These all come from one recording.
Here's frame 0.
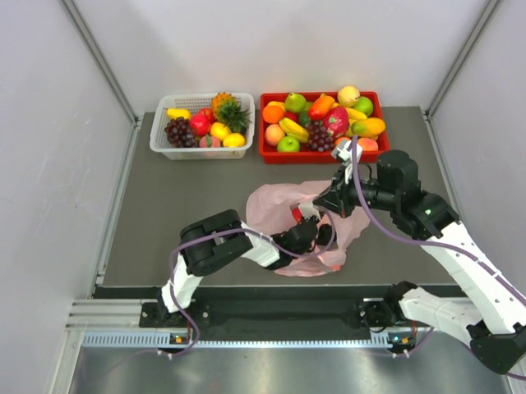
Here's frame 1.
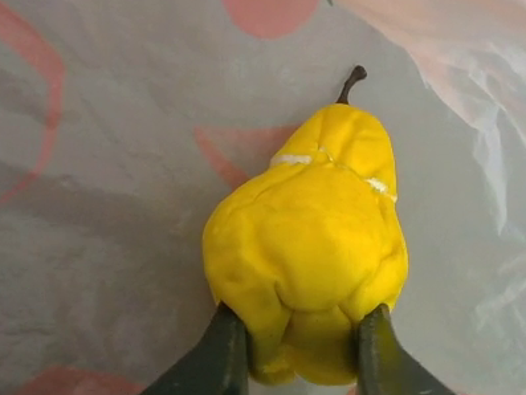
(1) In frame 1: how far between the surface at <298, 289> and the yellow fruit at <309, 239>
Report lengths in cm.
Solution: 1.1 cm.
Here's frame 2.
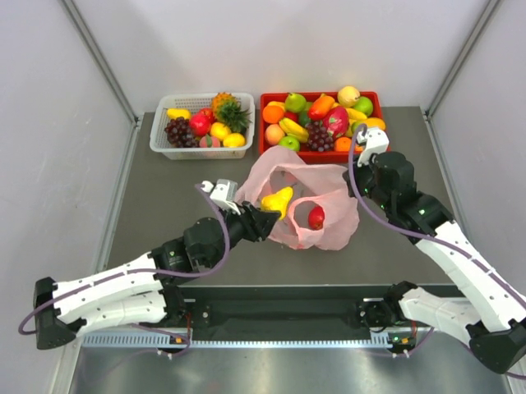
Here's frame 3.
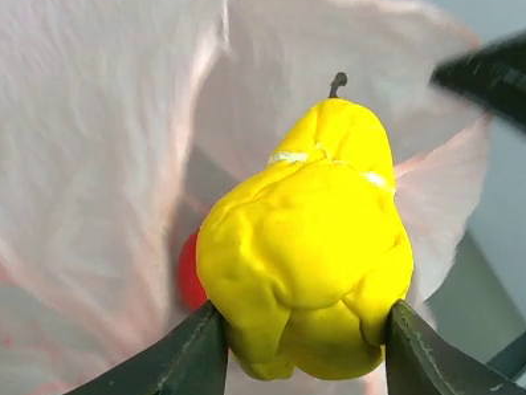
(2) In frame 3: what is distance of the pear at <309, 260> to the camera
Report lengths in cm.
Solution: 12.0 cm.
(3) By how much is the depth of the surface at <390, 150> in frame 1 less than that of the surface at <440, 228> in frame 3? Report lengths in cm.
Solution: 17.2 cm.
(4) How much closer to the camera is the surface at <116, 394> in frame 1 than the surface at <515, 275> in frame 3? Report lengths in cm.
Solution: 59.2 cm.
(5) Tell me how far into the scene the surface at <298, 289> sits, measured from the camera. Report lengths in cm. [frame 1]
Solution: 11.2 cm.
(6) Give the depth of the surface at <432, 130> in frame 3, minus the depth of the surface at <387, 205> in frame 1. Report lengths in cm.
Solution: 17.9 cm.
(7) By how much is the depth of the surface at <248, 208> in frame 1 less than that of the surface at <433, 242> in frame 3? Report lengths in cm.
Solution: 19.4 cm.
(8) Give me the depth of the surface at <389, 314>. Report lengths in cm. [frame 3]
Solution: 12.9 cm.
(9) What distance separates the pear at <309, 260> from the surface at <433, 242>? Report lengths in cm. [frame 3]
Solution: 22.0 cm.
